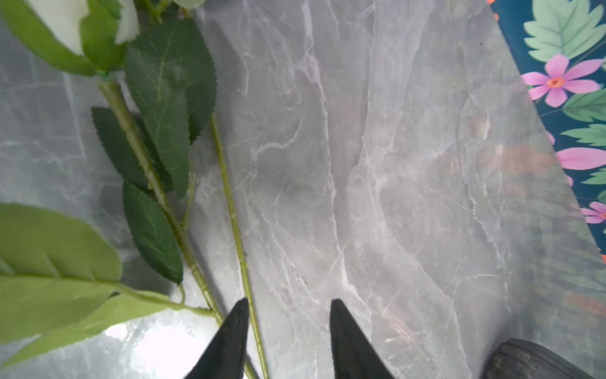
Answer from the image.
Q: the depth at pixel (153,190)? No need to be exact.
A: Approximately 10cm.
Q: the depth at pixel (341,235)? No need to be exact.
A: Approximately 16cm.
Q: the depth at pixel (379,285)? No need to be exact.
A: Approximately 17cm.
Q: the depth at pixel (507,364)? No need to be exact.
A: Approximately 23cm.
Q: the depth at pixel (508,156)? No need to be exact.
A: Approximately 23cm.
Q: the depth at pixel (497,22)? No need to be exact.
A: Approximately 21cm.
